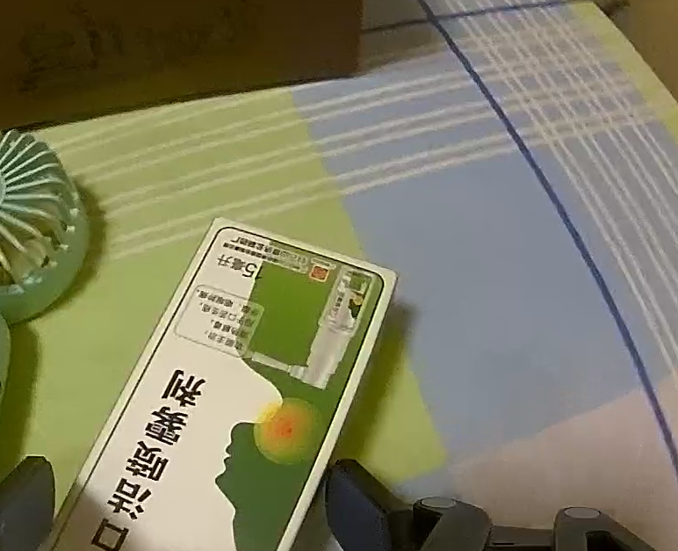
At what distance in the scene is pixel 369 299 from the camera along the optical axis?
6.93 inches

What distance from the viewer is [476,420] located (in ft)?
0.633

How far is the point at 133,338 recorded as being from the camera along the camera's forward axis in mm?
201

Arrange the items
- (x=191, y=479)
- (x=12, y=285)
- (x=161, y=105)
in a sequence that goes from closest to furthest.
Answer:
(x=191, y=479)
(x=12, y=285)
(x=161, y=105)

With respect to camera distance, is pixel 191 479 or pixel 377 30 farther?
pixel 377 30

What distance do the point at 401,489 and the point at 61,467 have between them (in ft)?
0.334

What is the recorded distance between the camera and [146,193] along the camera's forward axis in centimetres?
22.7

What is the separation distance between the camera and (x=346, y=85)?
254mm

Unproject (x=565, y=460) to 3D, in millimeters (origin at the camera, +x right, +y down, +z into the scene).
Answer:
(71, 54, 187)

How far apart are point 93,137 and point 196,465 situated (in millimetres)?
147

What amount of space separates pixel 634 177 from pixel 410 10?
120 mm

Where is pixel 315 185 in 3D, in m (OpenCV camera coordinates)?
(-0.008, -0.031, 0.231)

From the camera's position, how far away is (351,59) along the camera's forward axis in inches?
9.73

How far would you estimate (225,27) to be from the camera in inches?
8.60

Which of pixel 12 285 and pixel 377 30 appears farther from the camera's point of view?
pixel 377 30

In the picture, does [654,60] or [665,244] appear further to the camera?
[654,60]

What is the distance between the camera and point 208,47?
22.6cm

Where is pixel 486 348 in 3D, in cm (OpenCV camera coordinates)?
(4.7, 2.2, 20.4)

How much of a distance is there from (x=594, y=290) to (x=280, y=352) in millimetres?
115

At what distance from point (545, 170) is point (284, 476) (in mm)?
154

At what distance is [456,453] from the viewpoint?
0.188 metres

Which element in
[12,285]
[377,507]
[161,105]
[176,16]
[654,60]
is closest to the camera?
[377,507]

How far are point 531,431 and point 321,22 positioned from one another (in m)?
0.155
